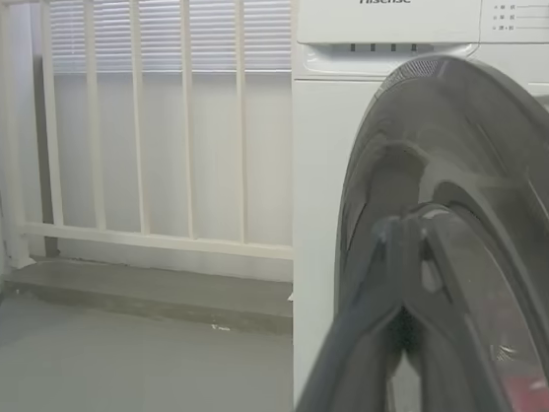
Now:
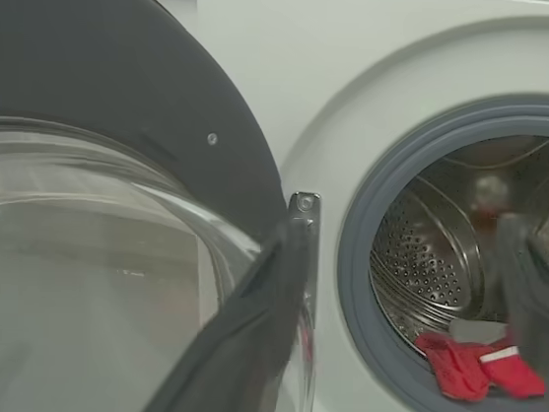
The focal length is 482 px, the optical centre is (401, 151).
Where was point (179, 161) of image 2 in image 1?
moved
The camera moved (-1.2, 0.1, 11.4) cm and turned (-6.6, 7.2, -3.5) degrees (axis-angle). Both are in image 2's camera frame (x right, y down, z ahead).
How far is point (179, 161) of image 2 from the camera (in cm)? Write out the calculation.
Match in image 1: it moved, so can't triangulate
Depth by eye ≈ 27.1 cm
